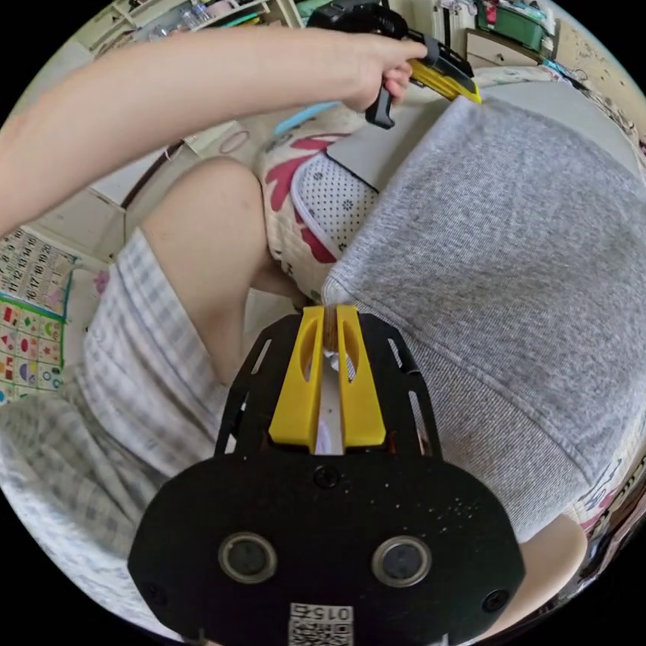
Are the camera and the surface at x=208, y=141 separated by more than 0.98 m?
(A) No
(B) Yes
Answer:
B
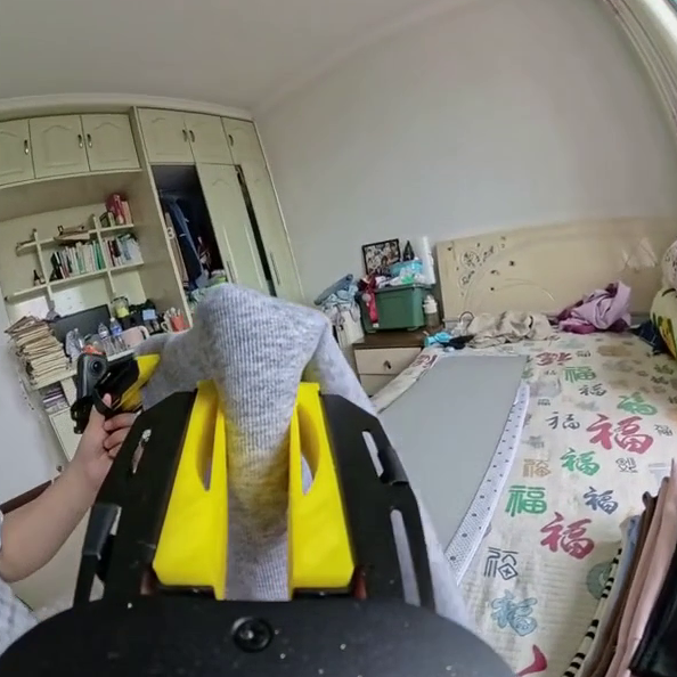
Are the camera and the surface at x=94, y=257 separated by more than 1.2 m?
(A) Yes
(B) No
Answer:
A
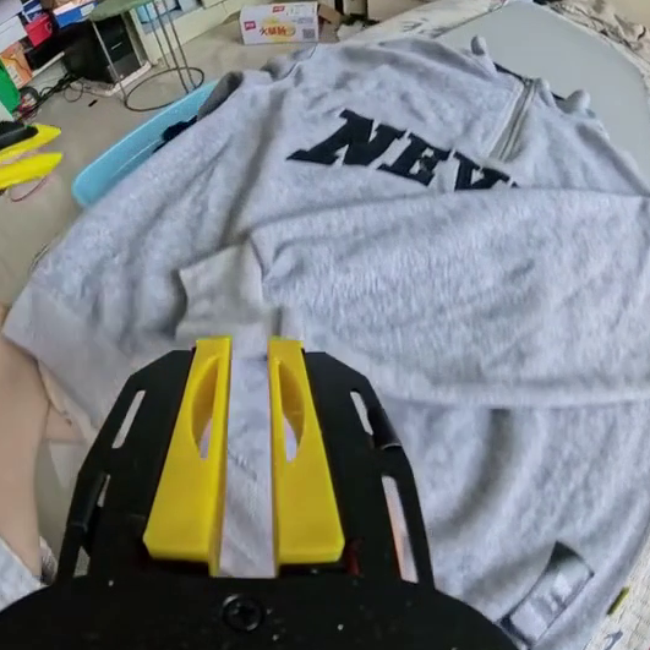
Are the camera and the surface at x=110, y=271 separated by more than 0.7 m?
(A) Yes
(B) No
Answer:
B
